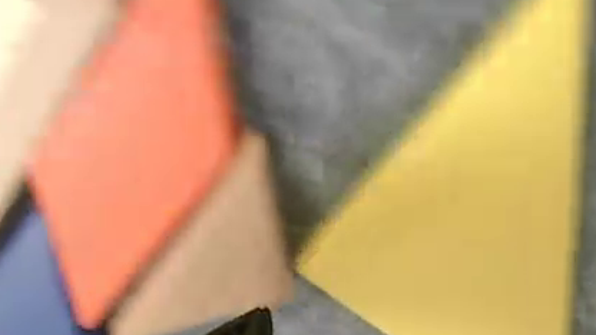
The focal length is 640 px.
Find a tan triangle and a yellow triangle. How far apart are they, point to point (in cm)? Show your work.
Tan triangle: at (224, 266), depth ~ 12.6 cm
Yellow triangle: at (450, 248), depth ~ 12.3 cm
Offset in the image plane ~ 4.4 cm
Depth offset = 12.6 - 12.3 = 0.3 cm
Straight-line distance = sqrt(offset in the image plane**2 + depth offset**2) = sqrt(4.4**2 + 0.3**2) = 4.4 cm
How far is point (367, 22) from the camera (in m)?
0.11
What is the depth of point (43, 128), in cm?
11.3
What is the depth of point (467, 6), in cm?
10.7
